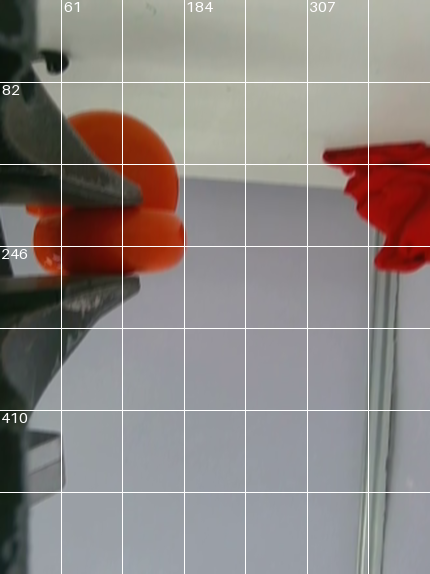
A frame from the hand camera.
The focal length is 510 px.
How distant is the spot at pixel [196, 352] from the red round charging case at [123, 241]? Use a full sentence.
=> As the crow flies, the red round charging case at [123, 241] to the spot at pixel [196, 352] is 70.4 centimeters.
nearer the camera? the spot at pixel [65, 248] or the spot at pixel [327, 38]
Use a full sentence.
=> From the camera's viewpoint, the closer of the spot at pixel [65, 248] and the spot at pixel [327, 38] is the spot at pixel [65, 248].
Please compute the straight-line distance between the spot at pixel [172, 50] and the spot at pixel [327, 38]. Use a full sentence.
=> Between the spot at pixel [172, 50] and the spot at pixel [327, 38], the distance is 9.5 centimeters.
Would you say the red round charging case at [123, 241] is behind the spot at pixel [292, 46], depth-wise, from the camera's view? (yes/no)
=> No.
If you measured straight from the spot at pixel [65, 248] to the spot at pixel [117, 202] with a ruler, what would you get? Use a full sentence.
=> The distance separating the spot at pixel [65, 248] and the spot at pixel [117, 202] is roughly 2.3 centimeters.
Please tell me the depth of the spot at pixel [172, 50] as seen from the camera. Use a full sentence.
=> The depth of the spot at pixel [172, 50] is 30.8 centimeters.
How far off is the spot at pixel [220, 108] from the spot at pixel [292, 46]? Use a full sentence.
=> The spot at pixel [292, 46] and the spot at pixel [220, 108] sit about 13.4 centimeters from each other.
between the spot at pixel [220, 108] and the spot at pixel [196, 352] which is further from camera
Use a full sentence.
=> Between the spot at pixel [220, 108] and the spot at pixel [196, 352], the one lying at greater depth is the spot at pixel [196, 352].
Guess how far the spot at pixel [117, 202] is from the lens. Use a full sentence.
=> The camera is separated from the spot at pixel [117, 202] by 12.5 centimeters.
